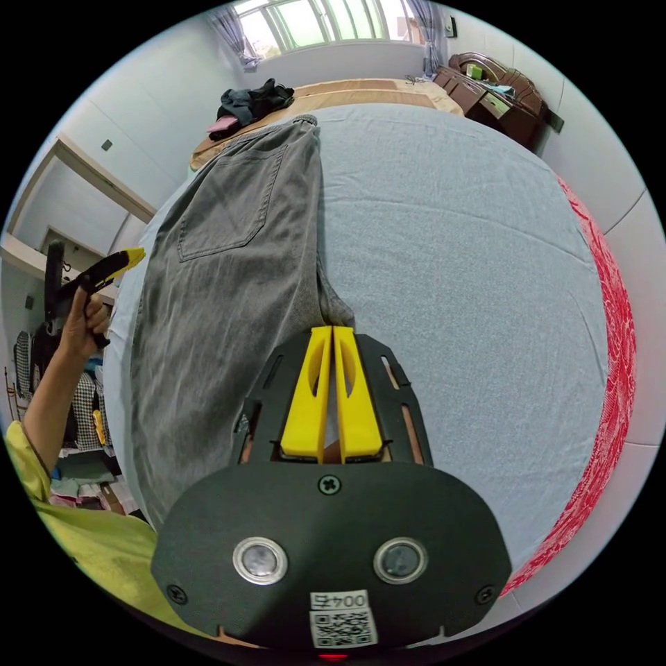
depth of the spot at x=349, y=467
Roughly 0.050m.
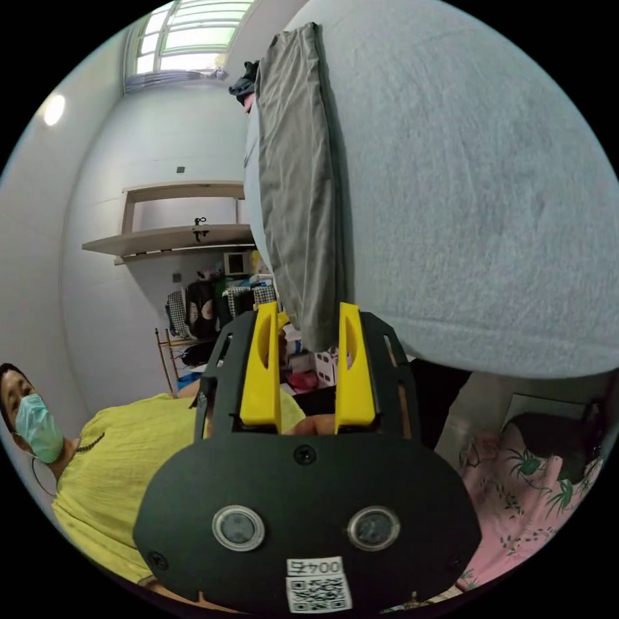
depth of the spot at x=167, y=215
Roughly 2.999m.
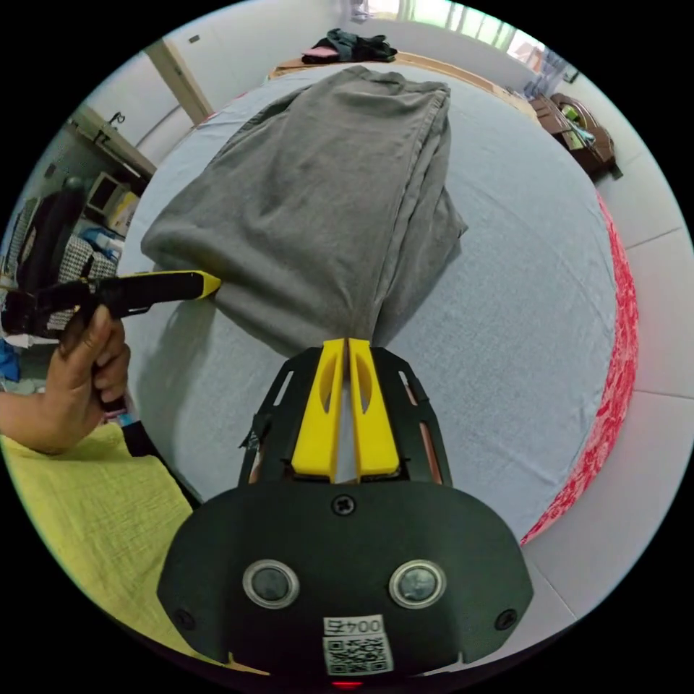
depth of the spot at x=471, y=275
Roughly 0.270m.
